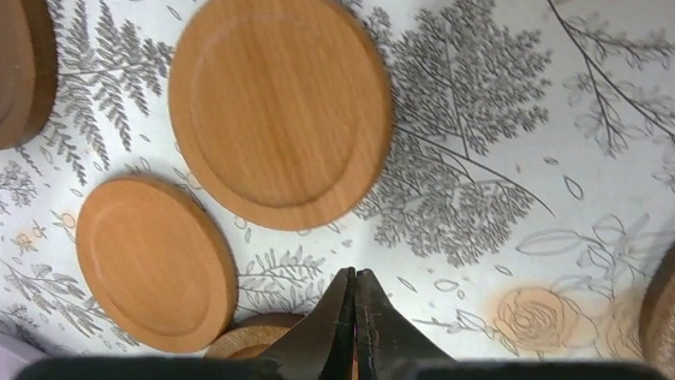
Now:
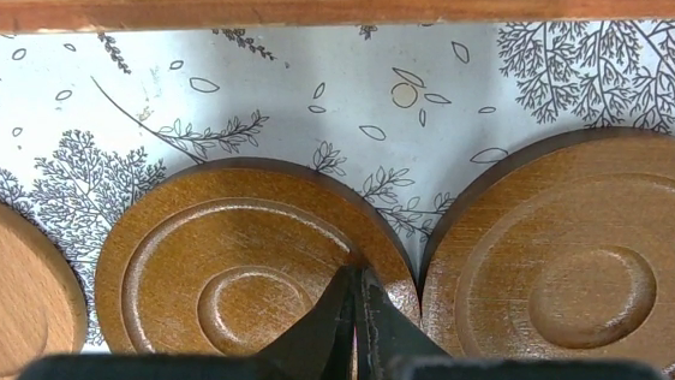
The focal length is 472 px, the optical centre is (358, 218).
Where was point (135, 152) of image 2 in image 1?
[528, 34]
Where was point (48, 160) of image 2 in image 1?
[433, 15]
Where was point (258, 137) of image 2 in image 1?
[674, 61]
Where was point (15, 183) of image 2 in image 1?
[385, 28]
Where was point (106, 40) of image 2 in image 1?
out of view
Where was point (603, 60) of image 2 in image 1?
out of view
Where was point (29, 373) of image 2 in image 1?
on the gripper
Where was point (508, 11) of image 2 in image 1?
out of view
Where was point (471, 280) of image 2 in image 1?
out of view
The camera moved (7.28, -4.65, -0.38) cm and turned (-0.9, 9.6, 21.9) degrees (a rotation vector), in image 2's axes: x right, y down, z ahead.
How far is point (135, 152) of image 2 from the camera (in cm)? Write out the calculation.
Match in image 1: (528, 34)
Lens distortion: small
With the camera's turn undone = (528, 34) rotated by (0.9, -9.6, -21.9) degrees = (367, -3)
Parallax in x = 367 - 135 = 232 px
Pixels from centre = 367 - 358 = 9 px
Depth = (focal length * move right - pixels from centre * move ahead) / parallax = (472 * 7.28 - 9 * (-0.38)) / 232 = (3436.16 - (-3.42)) / 232 = 3439.58 / 232 = 14.8 cm
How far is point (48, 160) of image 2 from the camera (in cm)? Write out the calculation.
Match in image 1: (433, 15)
Lens distortion: small
With the camera's turn undone = (433, 15) rotated by (0.9, -9.6, -21.9) degrees = (273, 8)
Parallax in x = 273 - 48 = 225 px
Pixels from centre = 273 - 358 = -85 px
Depth = (focal length * move right - pixels from centre * move ahead) / parallax = (472 * 7.28 - (-85) * (-0.38)) / 225 = (3436.16 - 32.3) / 225 = 3403.86 / 225 = 15.1 cm
